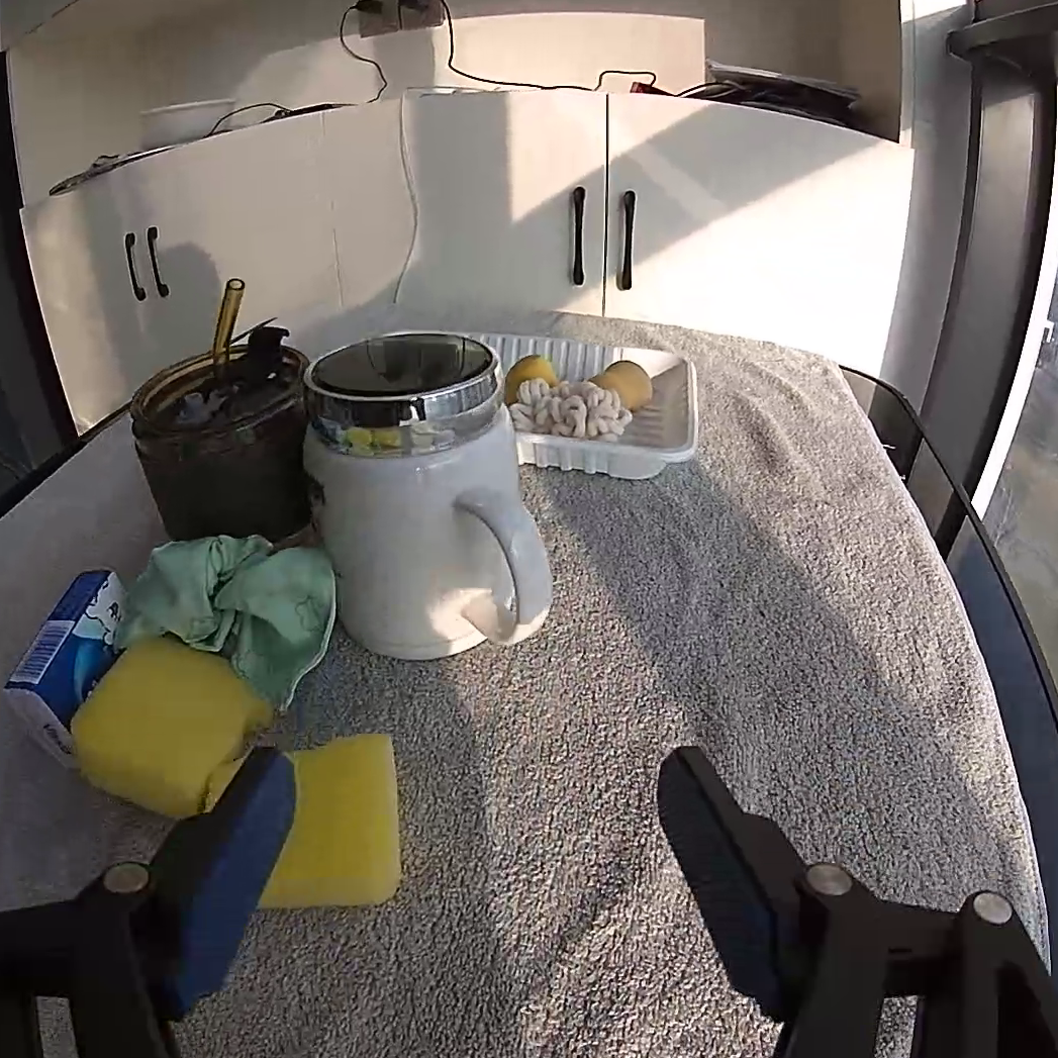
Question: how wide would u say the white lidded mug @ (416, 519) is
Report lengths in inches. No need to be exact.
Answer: Approximately 3 inches.

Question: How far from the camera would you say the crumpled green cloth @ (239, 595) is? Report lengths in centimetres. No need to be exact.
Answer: Depth: 22 centimetres.

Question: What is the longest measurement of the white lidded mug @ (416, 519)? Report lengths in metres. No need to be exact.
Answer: It comes to about 0.14 metres.

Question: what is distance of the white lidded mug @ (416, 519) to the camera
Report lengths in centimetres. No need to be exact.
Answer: The white lidded mug @ (416, 519) sits about 22 centimetres away.

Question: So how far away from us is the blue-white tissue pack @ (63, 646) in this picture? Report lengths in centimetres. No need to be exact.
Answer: Around 21 centimetres.

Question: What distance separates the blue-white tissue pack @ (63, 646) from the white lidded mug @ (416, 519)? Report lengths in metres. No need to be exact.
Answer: My estimate is 0.15 metres.

